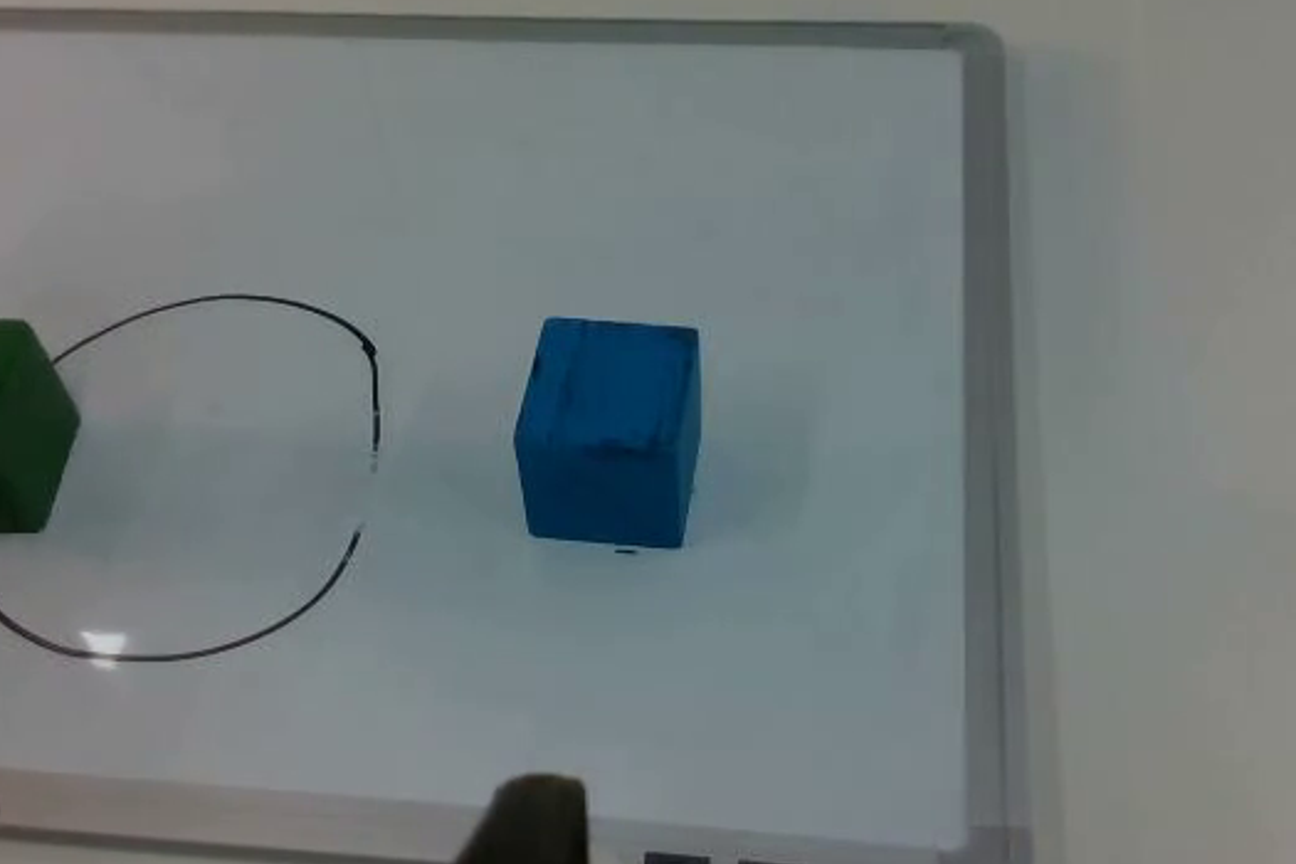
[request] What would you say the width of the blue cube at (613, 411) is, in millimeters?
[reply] My estimate is 56 mm.
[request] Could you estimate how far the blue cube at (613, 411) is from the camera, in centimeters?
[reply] Somewhere near 43.4 cm.
